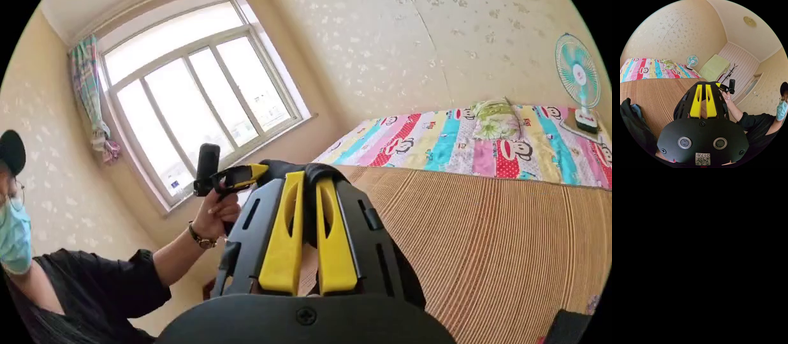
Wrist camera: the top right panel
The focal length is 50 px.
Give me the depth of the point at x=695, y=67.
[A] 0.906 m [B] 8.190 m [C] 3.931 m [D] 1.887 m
[D]
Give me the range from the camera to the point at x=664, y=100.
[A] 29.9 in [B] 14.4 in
[B]
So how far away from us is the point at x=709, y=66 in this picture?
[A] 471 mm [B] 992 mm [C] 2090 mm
[C]
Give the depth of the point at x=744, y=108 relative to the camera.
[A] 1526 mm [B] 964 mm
[B]
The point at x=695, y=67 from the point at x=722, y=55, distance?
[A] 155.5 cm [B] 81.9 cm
[A]
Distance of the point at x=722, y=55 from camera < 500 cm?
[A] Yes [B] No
[A]
